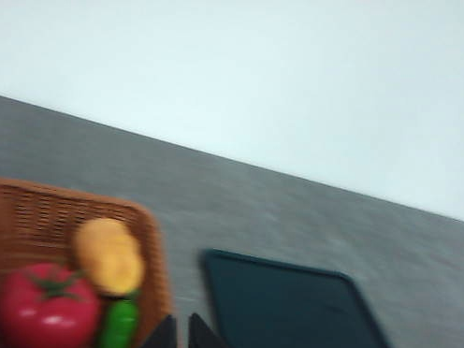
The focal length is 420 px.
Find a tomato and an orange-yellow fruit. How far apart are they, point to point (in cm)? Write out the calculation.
Tomato: at (47, 311), depth ≈ 33.9 cm
Orange-yellow fruit: at (108, 255), depth ≈ 42.2 cm
Gap across the image ≈ 5.2 cm
Depth gap = 42.2 - 33.9 = 8.3 cm
Straight-line distance = √(gap across the image² + depth gap²) = √(5.2² + 8.3²) = 9.8 cm
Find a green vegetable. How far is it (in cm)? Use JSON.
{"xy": [112, 343], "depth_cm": 38.4}
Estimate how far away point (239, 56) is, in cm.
69.1
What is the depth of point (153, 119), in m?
0.745
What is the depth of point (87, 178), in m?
0.609
